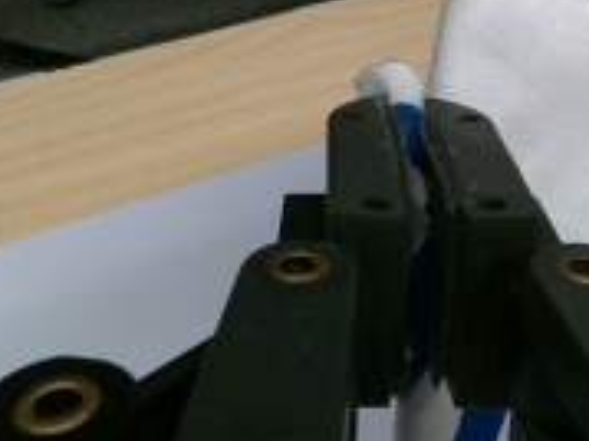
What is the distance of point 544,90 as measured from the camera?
0.349ft

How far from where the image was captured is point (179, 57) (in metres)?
0.35

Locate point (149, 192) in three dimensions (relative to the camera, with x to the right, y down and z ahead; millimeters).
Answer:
(-60, -12, 308)

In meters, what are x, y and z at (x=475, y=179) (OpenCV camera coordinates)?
(0.022, -0.005, 0.084)

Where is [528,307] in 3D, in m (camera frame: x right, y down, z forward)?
(0.024, 0.009, 0.072)

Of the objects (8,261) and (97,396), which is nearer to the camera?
(97,396)

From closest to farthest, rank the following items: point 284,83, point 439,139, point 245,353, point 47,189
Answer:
point 245,353, point 439,139, point 47,189, point 284,83

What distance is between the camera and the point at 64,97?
0.33m

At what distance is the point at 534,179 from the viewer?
111 mm

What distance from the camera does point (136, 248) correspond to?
0.883ft

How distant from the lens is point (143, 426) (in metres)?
0.07

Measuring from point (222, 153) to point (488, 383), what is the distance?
0.815 ft

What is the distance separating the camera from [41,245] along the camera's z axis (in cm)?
26.9

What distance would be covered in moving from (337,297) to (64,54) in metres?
1.20

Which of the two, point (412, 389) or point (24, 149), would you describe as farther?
point (24, 149)

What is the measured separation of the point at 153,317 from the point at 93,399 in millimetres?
194

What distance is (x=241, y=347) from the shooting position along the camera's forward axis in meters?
0.06

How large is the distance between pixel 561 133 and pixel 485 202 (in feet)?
0.12

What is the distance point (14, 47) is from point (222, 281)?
3.473 feet

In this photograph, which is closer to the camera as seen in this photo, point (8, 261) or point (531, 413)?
point (531, 413)

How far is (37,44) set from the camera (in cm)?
119.2

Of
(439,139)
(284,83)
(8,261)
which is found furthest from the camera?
(284,83)
